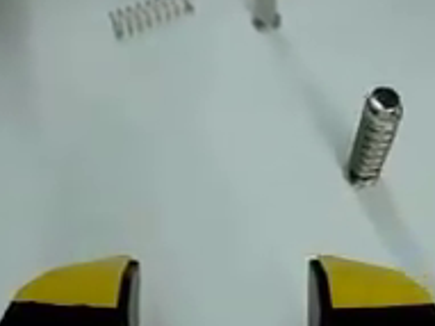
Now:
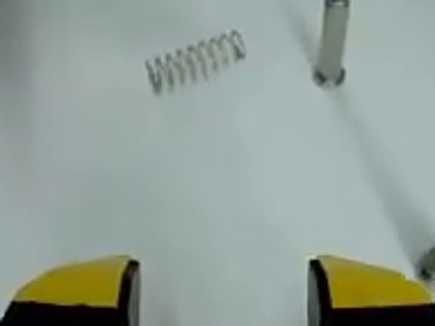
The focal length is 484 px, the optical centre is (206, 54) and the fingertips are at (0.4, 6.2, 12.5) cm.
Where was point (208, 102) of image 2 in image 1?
[164, 50]
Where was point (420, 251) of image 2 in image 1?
[349, 159]
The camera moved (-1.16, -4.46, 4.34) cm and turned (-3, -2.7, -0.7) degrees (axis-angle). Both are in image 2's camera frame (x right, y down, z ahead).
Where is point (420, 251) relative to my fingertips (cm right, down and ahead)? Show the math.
Match in image 1: (349, 159)
Lens distortion: too large to triangulate
Depth by eye ≈ 17.7 cm
Right of the camera ≈ 9.0 cm
Down from the camera ≈ 8.3 cm
Offset = (right, down, depth) − fingertips = (9.0, 8.3, 17.7) − (0.4, 6.2, 12.5) = (8.6, 2.1, 5.2) cm
Between the fingers? no
